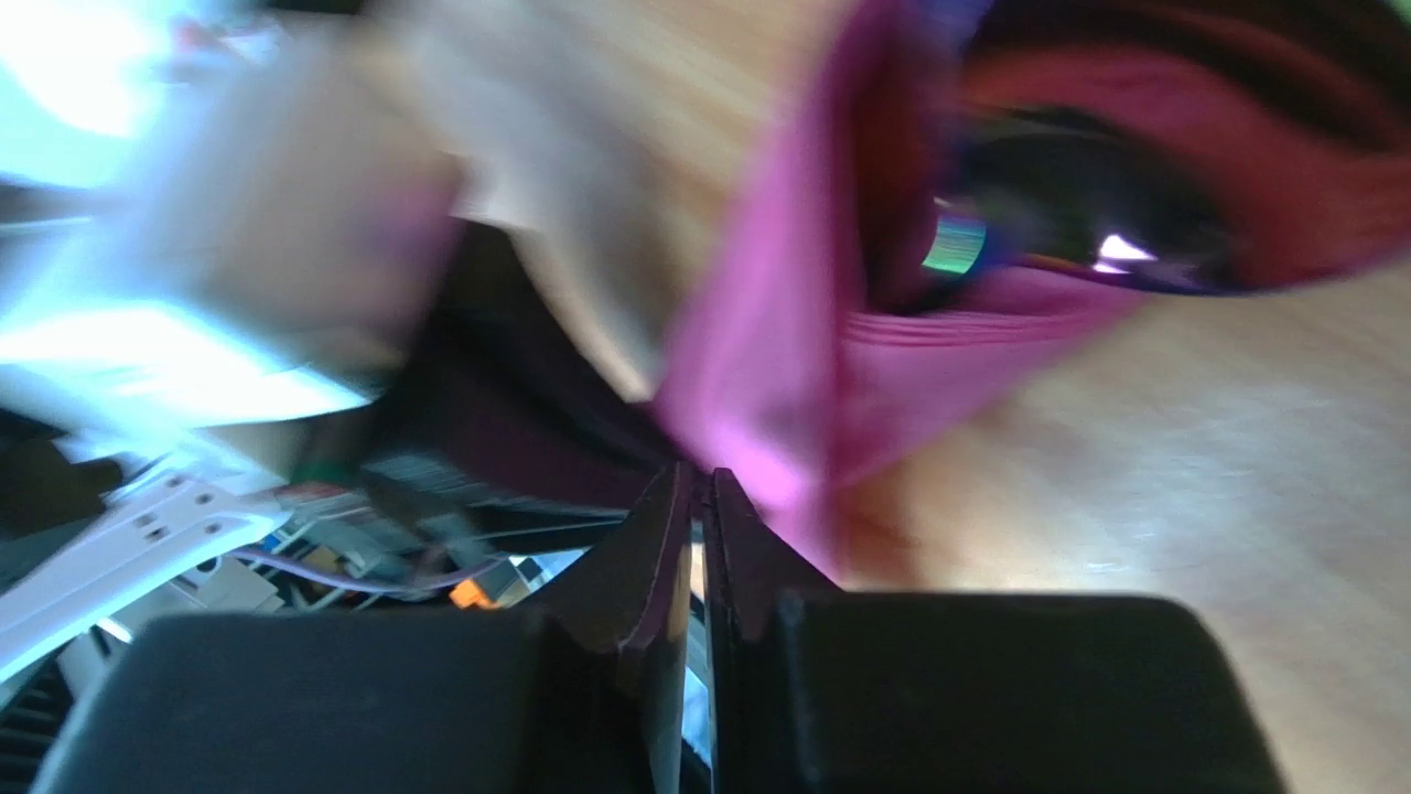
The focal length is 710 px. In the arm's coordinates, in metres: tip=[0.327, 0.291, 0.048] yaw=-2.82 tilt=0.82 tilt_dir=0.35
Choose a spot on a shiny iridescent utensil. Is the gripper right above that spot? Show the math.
Shiny iridescent utensil: pixel (960, 245)
Spot straight below the gripper: (755, 426)
Error right in the picture ≈ 0.029 m
Error up in the picture ≈ 0.064 m
Picture right, in the arm's axes = (cos(yaw), sin(yaw)) = (cos(-2.82), sin(-2.82)) = (-0.949, -0.316)
Picture up, in the arm's axes = (-sin(yaw), cos(yaw)) = (0.316, -0.949)
Move = error right × picture right + error up × picture up = 0.029 × (-0.949, -0.316) + 0.064 × (0.316, -0.949) = (-0.007, -0.070) m
New position = tip + move = (0.327, 0.291) + (-0.007, -0.070) = (0.320, 0.221) m
Length of the move = √((-0.007)² + (-0.070)²) = 0.070 m
Lined up (within 0.02 m)? 0.070 ≥ 0.02, so no
